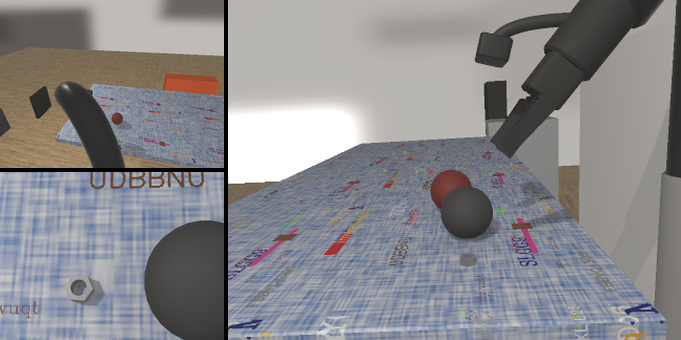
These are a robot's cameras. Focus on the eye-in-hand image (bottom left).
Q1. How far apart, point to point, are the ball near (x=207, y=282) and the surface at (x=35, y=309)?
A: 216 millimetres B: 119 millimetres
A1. B: 119 millimetres

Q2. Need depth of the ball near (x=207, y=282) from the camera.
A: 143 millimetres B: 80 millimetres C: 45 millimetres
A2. A: 143 millimetres

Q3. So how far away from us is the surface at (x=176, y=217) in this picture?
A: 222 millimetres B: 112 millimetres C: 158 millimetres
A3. A: 222 millimetres

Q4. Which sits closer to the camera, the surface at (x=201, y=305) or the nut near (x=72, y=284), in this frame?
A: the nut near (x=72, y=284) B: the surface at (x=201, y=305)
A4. B: the surface at (x=201, y=305)

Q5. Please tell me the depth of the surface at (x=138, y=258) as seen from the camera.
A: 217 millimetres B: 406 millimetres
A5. A: 217 millimetres

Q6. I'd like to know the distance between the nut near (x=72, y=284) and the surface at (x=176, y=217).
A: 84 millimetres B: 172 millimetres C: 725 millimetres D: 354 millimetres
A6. A: 84 millimetres

